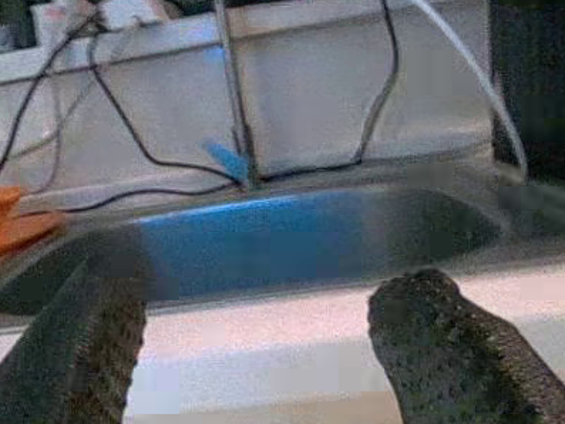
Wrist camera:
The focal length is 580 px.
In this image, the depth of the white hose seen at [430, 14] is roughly 53.3 cm.
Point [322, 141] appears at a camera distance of 81.6 cm.
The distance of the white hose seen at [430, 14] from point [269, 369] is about 37.5 cm.
